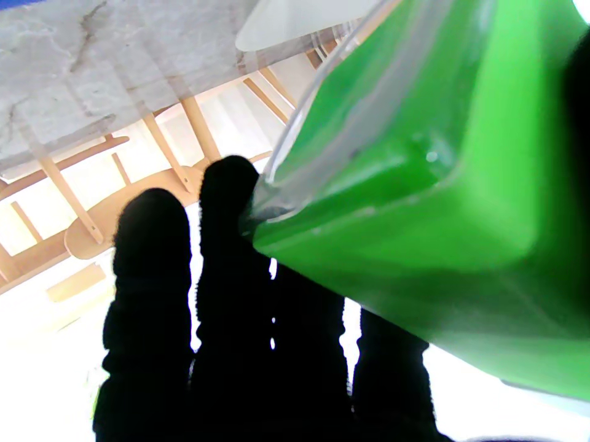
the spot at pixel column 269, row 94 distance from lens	478 mm
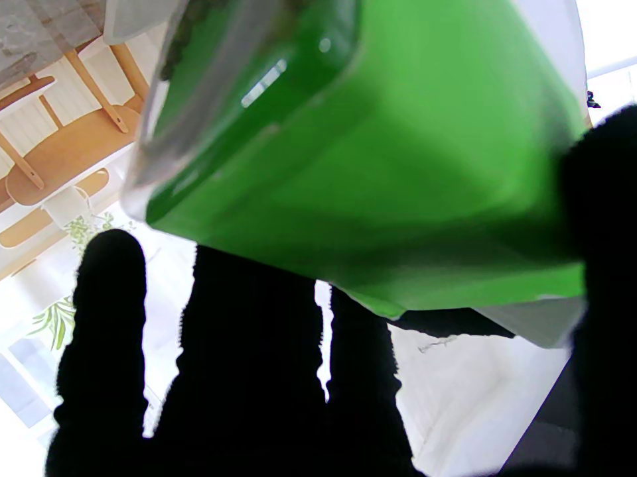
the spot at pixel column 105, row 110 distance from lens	418 mm
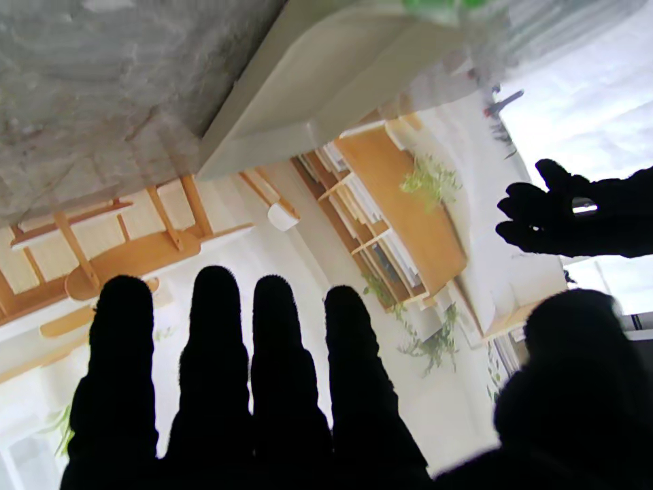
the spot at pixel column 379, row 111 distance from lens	726 mm
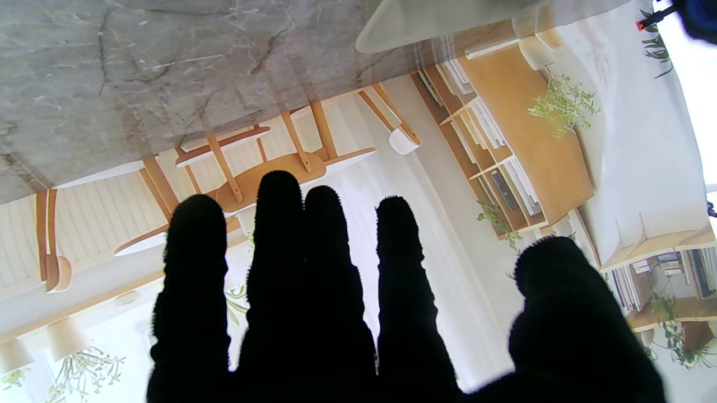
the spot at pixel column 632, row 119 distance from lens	655 mm
